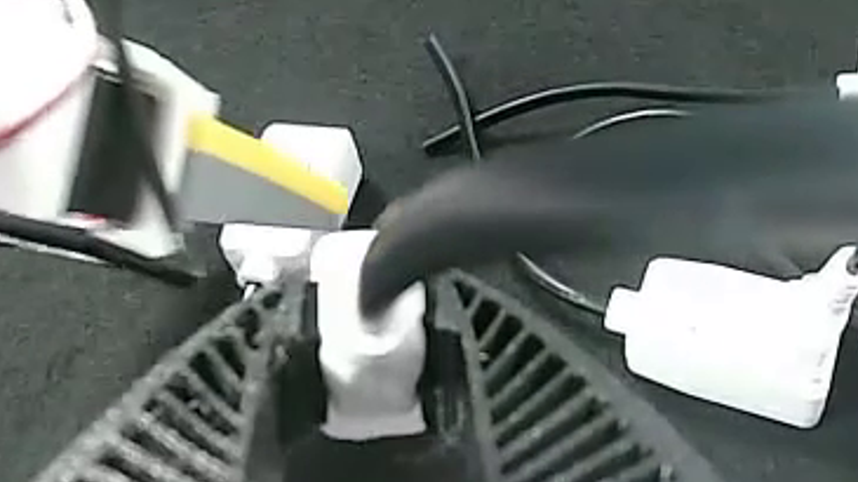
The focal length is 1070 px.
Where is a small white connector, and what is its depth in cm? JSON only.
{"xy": [370, 353], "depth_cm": 11.7}
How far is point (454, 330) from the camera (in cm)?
11.8
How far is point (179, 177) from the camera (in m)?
0.239
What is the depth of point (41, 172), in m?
0.213
